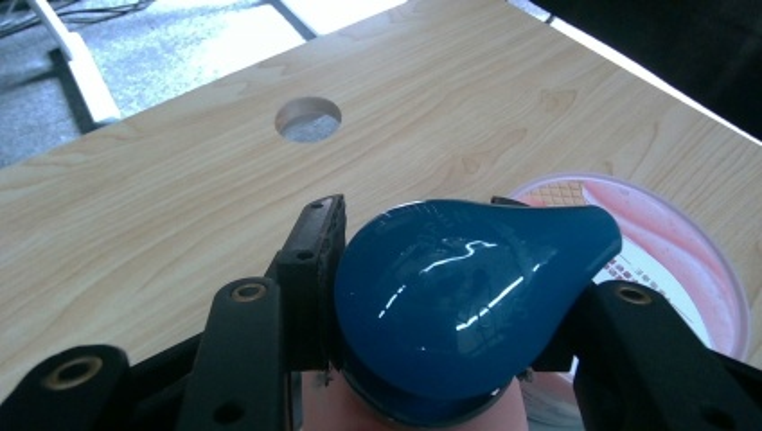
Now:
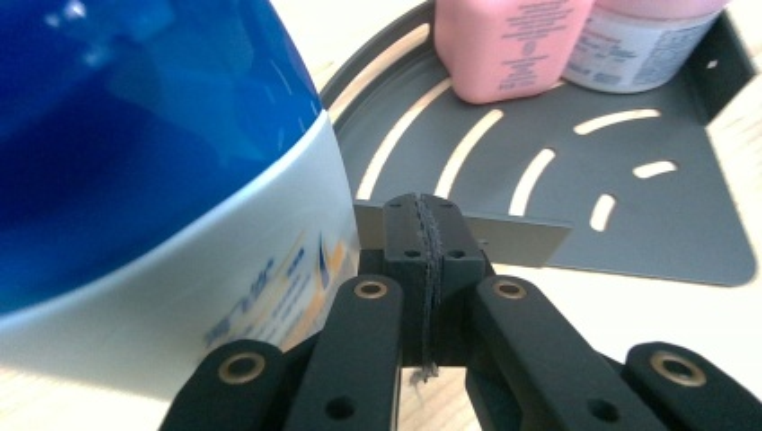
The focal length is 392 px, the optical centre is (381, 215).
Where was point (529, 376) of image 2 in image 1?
on the gripper
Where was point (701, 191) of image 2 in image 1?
out of view
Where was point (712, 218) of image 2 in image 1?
out of view
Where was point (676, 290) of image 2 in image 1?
out of view
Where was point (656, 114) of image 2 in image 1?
out of view
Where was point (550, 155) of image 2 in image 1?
out of view
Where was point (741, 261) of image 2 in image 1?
out of view
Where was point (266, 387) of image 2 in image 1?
on the gripper
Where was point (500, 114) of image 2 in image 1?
out of view
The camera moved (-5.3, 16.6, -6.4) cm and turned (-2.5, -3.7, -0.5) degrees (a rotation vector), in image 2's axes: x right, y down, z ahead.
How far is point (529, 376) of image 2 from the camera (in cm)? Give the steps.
In image 1: it moves with the camera, so can't triangulate
Depth ≈ 5.5 cm
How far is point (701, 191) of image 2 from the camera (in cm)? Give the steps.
In image 1: out of view, so can't triangulate
Depth ≈ 20.5 cm
